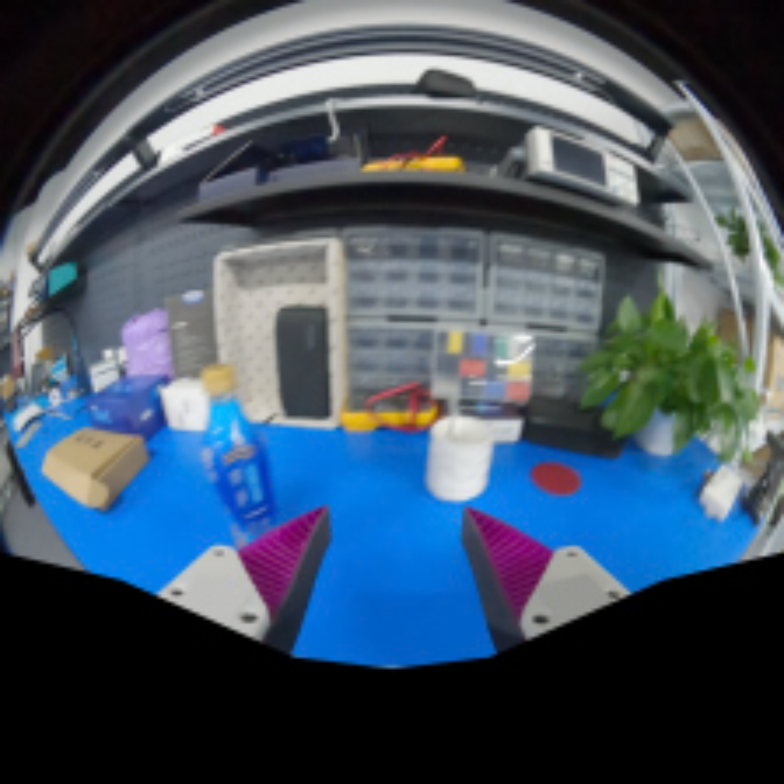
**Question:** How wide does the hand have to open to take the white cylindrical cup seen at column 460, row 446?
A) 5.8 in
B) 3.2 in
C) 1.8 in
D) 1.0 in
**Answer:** B

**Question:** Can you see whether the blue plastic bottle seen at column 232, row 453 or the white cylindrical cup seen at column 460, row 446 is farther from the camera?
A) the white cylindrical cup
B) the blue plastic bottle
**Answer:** A

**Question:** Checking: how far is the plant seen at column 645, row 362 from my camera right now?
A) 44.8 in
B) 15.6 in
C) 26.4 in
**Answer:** B

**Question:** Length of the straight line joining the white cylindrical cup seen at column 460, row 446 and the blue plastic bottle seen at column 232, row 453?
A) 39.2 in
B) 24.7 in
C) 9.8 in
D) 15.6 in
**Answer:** C

